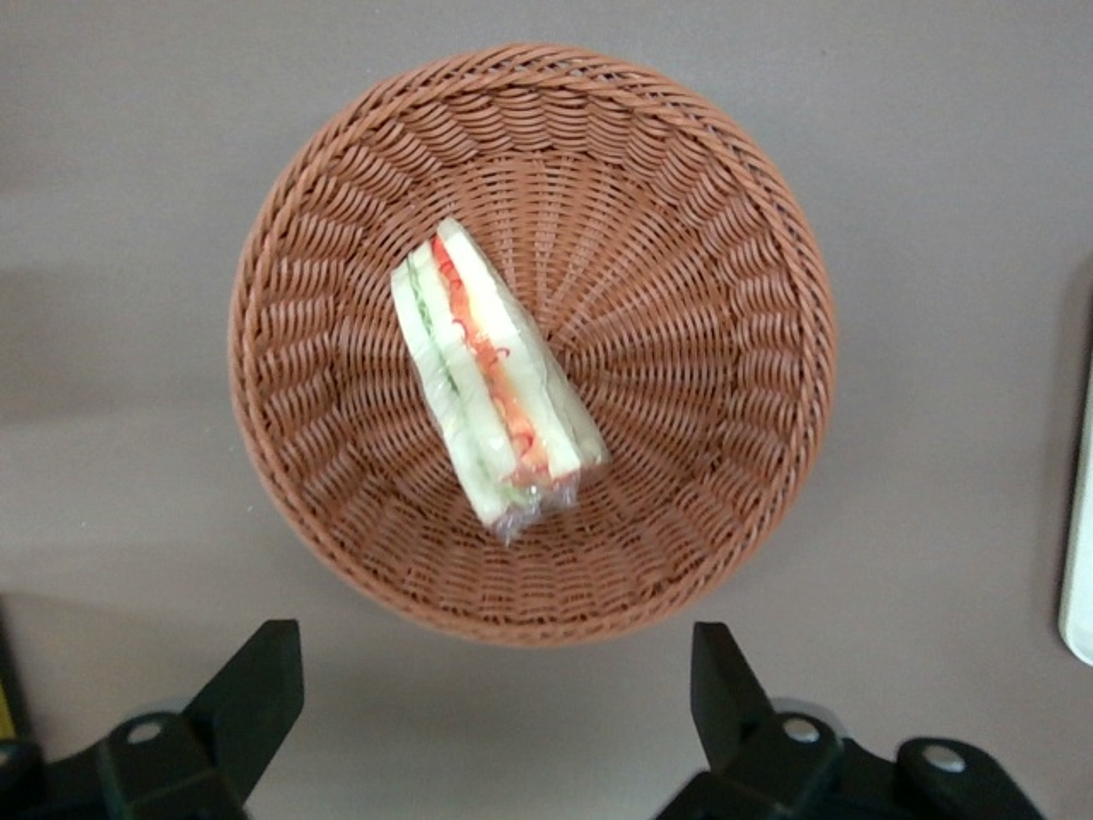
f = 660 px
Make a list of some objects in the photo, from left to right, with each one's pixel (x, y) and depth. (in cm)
wrapped sandwich: [520, 441], 26.2 cm
brown wicker basket: [675, 275], 34.8 cm

